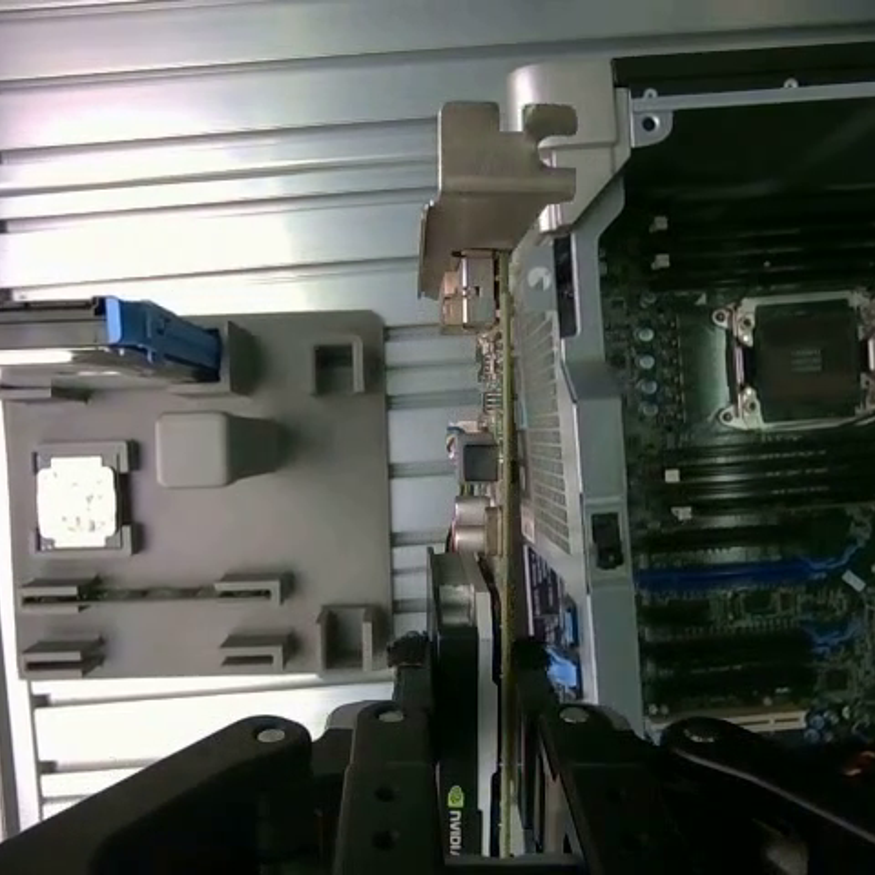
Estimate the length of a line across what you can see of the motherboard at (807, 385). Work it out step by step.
Real size ~ 30.6 cm
Edges: (807, 194), (807, 741)
Size in pixels = 741 - 194 = 547 px
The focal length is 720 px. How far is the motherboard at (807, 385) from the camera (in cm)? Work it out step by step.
Distance = focal length * real size / size in pixels = 720 * 30.6 / 547 = 40.3 cm
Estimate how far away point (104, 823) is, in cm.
7.9
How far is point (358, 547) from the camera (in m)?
0.415
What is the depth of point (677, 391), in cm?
39.9
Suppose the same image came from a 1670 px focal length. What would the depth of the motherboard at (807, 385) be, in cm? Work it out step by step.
Distance = focal length * real size / size in pixels = 1670 * 30.6 / 547 = 93.4 cm
